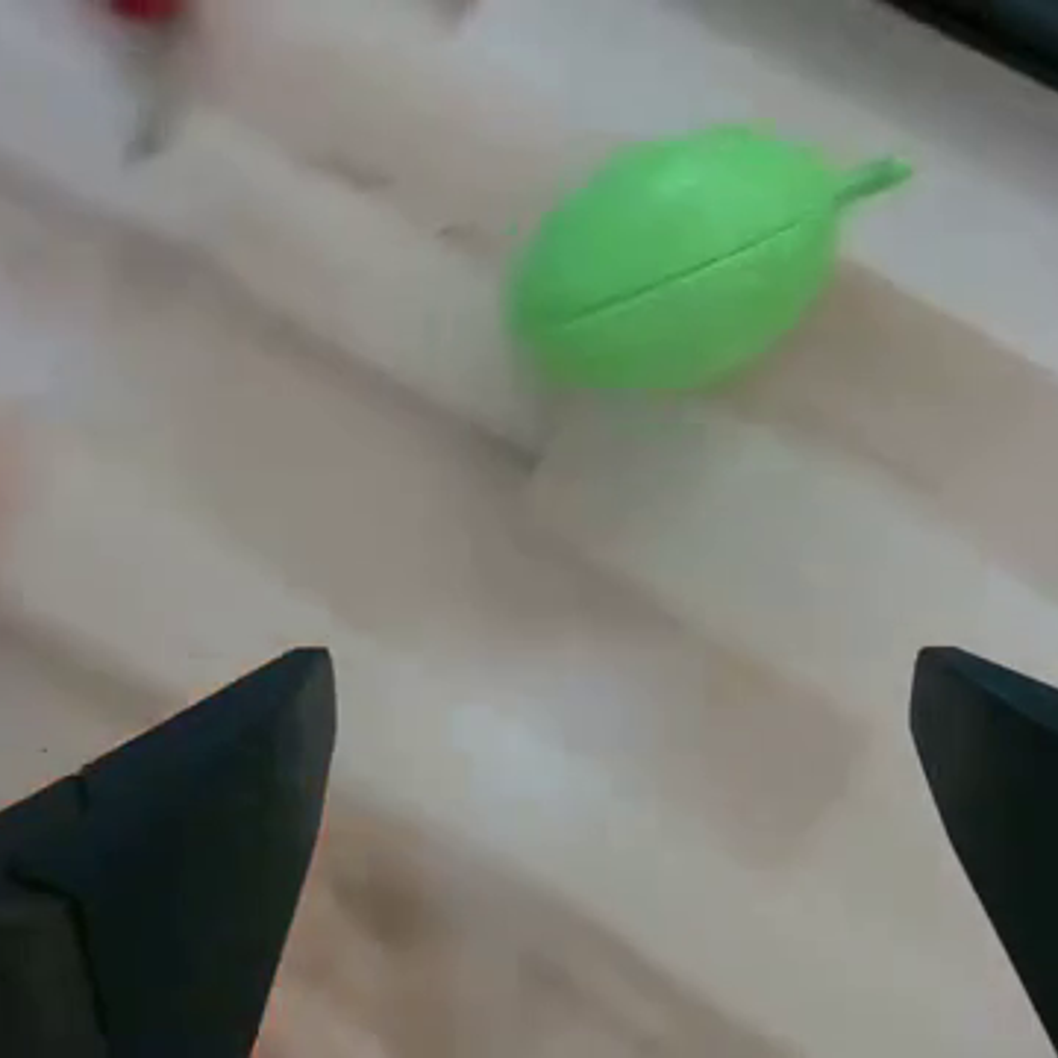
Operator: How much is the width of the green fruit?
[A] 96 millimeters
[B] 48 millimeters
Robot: B
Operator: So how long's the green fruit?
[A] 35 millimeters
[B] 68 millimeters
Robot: B
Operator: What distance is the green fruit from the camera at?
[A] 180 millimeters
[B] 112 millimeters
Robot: A
